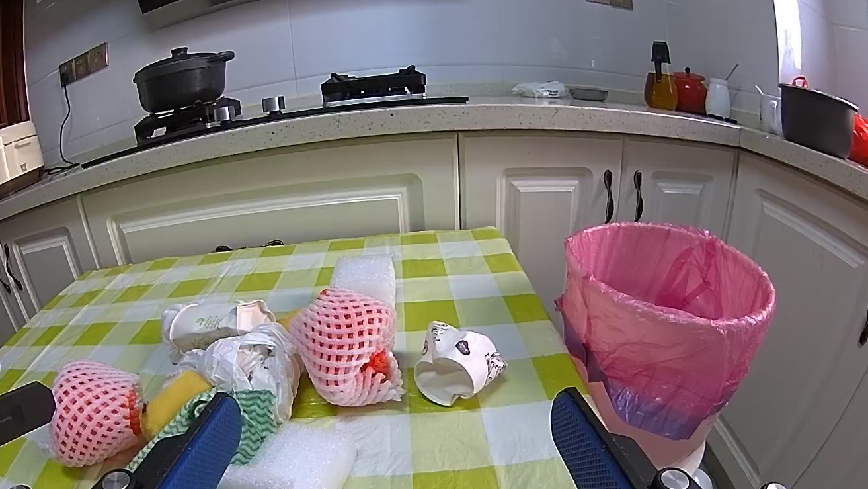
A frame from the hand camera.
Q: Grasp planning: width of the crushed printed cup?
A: The crushed printed cup: about 0.06 m.
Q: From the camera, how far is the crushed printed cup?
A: Roughly 0.28 m from the viewpoint.
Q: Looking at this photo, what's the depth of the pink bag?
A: Its depth is about 0.27 m.
